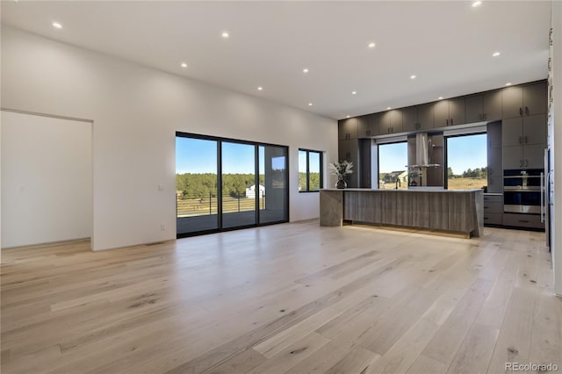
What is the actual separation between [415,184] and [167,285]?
24.3 ft

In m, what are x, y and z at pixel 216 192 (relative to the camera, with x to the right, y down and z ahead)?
(-1.47, 0.13, 6.19)

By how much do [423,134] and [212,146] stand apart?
5876mm

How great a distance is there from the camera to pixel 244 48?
4426 millimetres

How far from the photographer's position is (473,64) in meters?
5.09

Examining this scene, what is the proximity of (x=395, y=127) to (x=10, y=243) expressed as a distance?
30.4 feet

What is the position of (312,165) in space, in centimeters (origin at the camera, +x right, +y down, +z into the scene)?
(100, -69, 875)

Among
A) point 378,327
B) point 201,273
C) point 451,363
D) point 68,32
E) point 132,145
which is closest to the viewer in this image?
point 451,363

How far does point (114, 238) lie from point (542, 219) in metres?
7.41

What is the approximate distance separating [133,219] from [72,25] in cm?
308

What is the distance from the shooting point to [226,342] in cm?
184

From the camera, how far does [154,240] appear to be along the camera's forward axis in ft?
17.2

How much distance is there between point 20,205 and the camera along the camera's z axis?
195 inches

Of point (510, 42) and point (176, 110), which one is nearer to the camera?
point (510, 42)

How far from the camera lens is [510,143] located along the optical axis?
621 cm

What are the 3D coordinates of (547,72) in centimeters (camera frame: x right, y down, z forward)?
(535, -230, 545)

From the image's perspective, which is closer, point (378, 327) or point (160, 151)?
point (378, 327)

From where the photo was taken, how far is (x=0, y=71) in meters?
3.77

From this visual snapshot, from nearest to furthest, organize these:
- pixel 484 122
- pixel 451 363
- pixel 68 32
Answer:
pixel 451 363, pixel 68 32, pixel 484 122

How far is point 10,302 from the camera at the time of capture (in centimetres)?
254

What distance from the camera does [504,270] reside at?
10.8 ft

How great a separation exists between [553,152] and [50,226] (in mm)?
7664

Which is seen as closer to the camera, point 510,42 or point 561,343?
point 561,343
